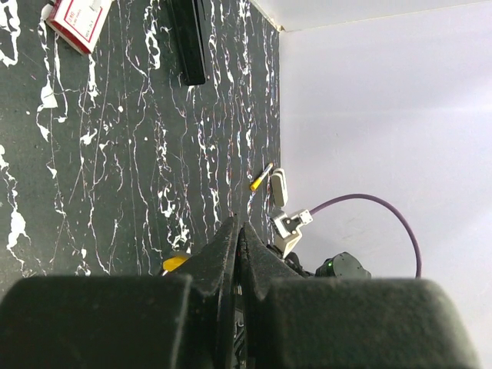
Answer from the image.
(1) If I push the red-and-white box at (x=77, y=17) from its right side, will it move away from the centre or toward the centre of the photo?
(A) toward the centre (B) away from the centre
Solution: (B) away from the centre
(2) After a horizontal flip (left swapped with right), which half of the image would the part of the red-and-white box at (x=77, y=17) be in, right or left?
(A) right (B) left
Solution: (A) right
